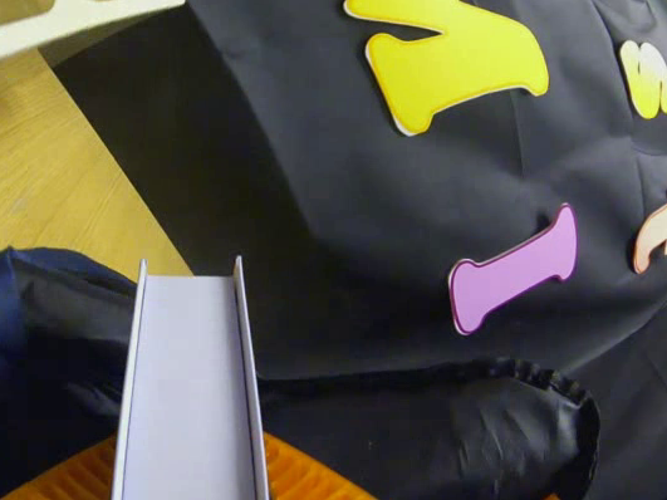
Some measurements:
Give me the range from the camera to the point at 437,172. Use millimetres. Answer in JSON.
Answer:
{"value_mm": 518}
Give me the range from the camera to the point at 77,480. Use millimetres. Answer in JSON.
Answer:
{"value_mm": 77}
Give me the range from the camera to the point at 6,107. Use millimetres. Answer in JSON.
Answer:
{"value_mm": 224}
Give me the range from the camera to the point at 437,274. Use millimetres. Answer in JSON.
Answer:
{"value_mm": 569}
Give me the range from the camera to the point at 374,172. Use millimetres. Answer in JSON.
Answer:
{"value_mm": 496}
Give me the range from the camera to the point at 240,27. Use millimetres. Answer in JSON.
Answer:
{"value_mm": 368}
